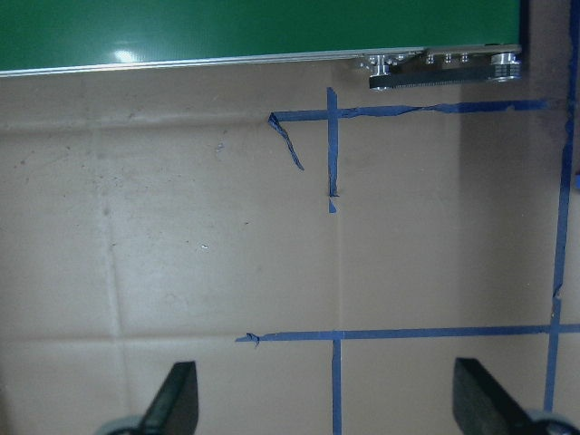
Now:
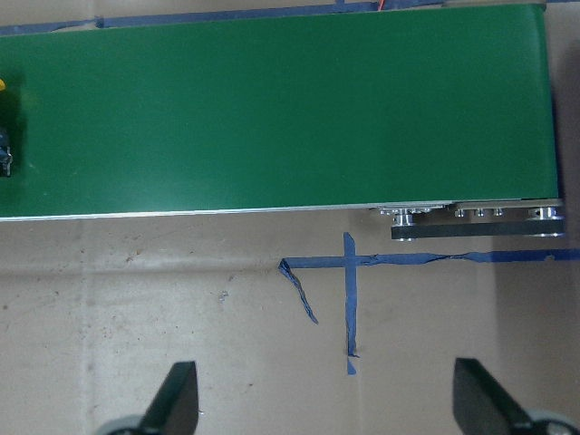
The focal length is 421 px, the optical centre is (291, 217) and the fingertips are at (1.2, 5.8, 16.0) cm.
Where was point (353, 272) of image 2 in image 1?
[335, 124]
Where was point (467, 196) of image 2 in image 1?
[437, 42]
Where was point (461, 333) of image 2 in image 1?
[428, 176]
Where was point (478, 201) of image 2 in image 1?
[447, 47]
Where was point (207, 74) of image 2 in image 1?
out of view
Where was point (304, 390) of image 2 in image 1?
[292, 226]
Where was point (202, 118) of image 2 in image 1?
out of view
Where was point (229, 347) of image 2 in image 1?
[227, 192]
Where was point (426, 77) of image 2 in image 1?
out of view
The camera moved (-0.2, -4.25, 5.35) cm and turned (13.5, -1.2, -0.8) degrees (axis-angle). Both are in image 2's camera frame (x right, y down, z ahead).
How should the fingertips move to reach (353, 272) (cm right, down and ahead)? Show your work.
Same point in image 1: (335, 124)
Lens distortion: small
Corrected for the turn = (335, 124) rotated by (-13.5, 1.2, 0.8) degrees = (343, 225)
Parallax in y = 225 - 272 = -47 px
Pixels from centre = 225 - 217 = 8 px
Depth = (focal length * move down - pixels from centre * move ahead) / parallax = (421 * (-4.25) - 8 * 5.35) / (-47) = (-1789.25 - 42.8) / (-47) = -1832.05 / (-47) = 39.0 cm
Right of the camera = (x - centre x) * depth / focal length = (353 - 291) * 39.0 / 421 = 5.7 cm
Down from the camera = (y - centre y) * depth / focal length = (272 - 217) * 39.0 / 421 = 5.1 cm
From the fingertips = (right, down, depth) - fingertips = (5.7, 5.1, 39.0) - (1.2, 5.8, 16.0) = (4.5, -0.7, 23.0) cm
If I closed now, would that point be between the fingertips? no
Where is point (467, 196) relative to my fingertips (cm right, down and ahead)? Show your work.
Same point in image 1: (437, 42)
Lens distortion: small
Corrected for the turn = (437, 42) rotated by (-13.5, 1.2, 0.8) degrees = (439, 151)
Parallax in y = 151 - 196 = -45 px
Pixels from centre = 151 - 217 = -66 px
Depth = (focal length * move down - pixels from centre * move ahead) / parallax = (421 * (-4.25) - (-66) * 5.35) / (-45) = (-1789.25 - (-353.1)) / (-45) = -1436.15 / (-45) = 31.9 cm
Right of the camera = (x - centre x) * depth / focal length = (467 - 291) * 31.9 / 421 = 13.3 cm
Down from the camera = (y - centre y) * depth / focal length = (196 - 217) * 31.9 / 421 = -1.6 cm
From the fingertips = (right, down, depth) - fingertips = (13.3, -1.6, 31.9) - (1.2, 5.8, 16.0) = (12.1, -7.4, 15.9) cm
If I closed now, would that point be between the fingertips? no
